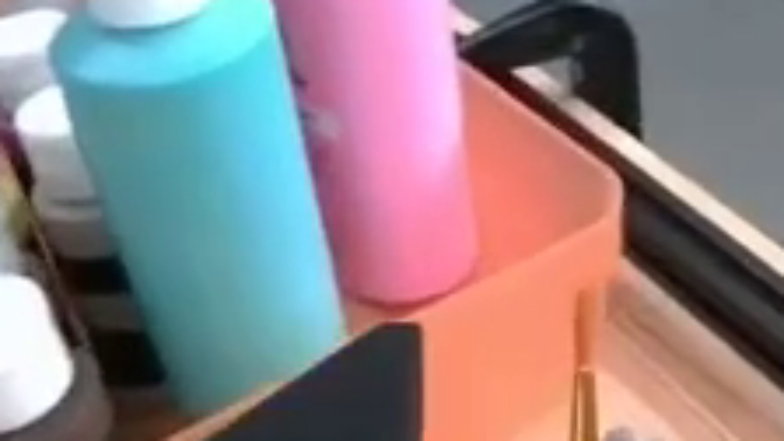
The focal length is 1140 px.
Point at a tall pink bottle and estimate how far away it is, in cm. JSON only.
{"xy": [372, 78], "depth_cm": 32.0}
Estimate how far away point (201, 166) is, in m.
0.252
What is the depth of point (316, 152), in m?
0.336
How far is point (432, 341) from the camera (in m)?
0.287
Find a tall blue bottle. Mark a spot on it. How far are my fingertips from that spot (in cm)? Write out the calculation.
Where the fingertips would meet: pixel (663, 358), depth ≈ 10.9 cm
Tall blue bottle: pixel (201, 183), depth ≈ 25.4 cm
Forward = object depth − fingertip depth = 25.4 − 10.9 = 14.5 cm
Right of the fingertips ≈ -9.0 cm
Down from the fingertips ≈ -1.4 cm
Distance = √(forward² + right² + down²) = √(14.5² + (-9.0)² + (-1.4)²) = 17.1 cm
